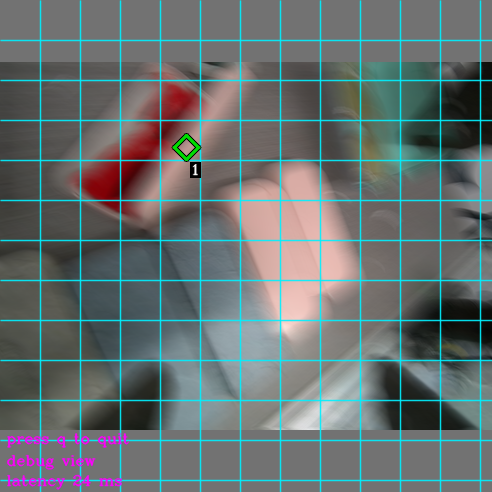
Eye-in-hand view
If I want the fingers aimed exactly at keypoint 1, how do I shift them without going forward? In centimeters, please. 6.1 cm to the left; 7.8 cm up
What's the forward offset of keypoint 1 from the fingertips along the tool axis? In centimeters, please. 11.8 cm
